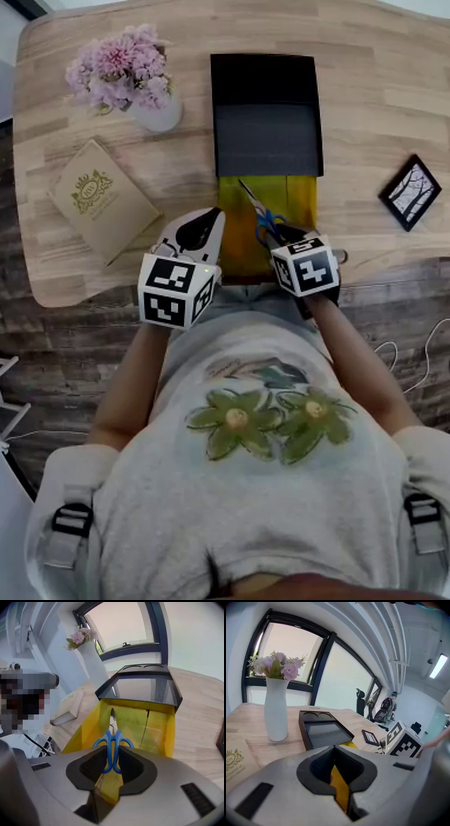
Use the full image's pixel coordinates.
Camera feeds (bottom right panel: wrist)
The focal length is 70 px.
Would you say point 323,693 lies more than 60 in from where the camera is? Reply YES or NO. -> NO.
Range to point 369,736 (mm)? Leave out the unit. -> 487
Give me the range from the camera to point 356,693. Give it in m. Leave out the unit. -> 1.227
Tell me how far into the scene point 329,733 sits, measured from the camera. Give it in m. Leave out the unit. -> 0.286
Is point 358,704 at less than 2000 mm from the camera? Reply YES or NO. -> YES.
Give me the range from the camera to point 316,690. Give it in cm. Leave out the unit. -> 87.1
